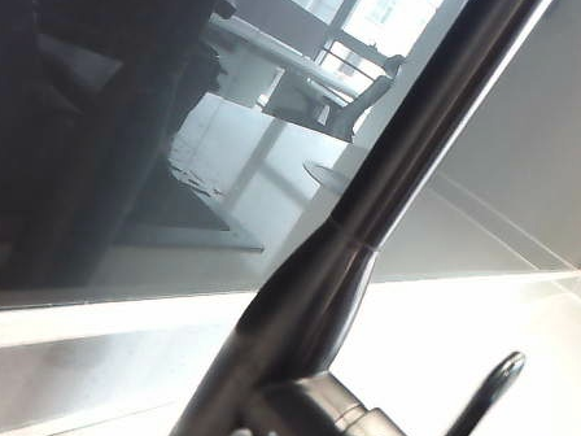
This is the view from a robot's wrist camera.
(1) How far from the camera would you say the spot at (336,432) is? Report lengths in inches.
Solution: 8.1 inches
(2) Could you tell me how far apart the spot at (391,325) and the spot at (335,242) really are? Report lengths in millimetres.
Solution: 355 millimetres
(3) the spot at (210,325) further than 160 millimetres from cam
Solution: Yes
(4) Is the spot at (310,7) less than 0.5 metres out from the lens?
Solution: Yes
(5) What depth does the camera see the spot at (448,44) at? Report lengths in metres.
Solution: 0.196 metres
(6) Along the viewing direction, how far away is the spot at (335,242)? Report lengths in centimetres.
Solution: 21.2 centimetres
